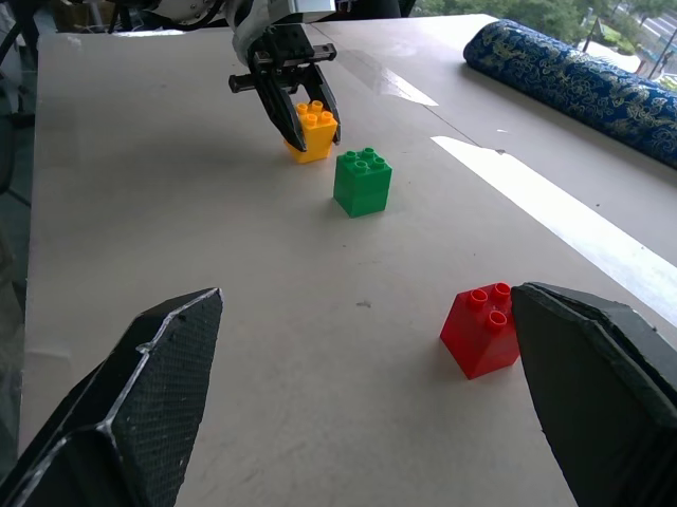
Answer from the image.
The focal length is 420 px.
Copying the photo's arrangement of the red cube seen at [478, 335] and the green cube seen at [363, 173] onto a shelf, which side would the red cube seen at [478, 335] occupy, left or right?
right

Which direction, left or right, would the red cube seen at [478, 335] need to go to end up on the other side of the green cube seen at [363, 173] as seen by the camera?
left

